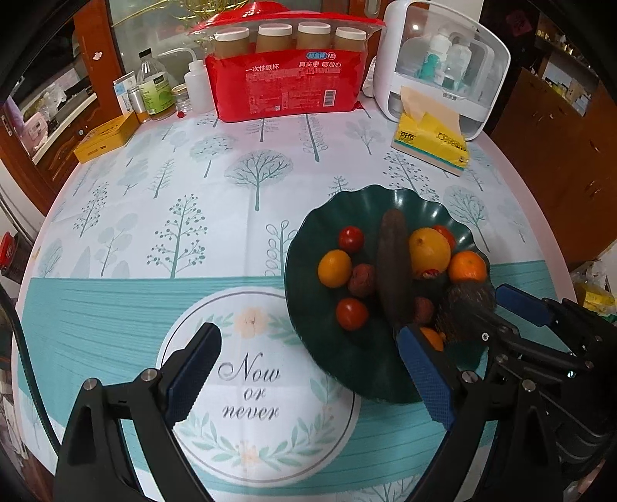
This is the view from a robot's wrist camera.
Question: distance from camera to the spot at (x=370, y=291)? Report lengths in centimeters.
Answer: Around 21.2 cm

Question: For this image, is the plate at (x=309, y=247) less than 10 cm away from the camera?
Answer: No

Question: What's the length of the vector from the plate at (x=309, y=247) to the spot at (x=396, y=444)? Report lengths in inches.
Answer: Around 8.7 in

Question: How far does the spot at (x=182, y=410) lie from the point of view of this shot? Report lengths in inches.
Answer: Around 2.6 in

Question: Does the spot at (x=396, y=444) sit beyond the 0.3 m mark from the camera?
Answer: No

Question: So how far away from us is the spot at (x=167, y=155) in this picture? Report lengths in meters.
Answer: Around 0.345 m

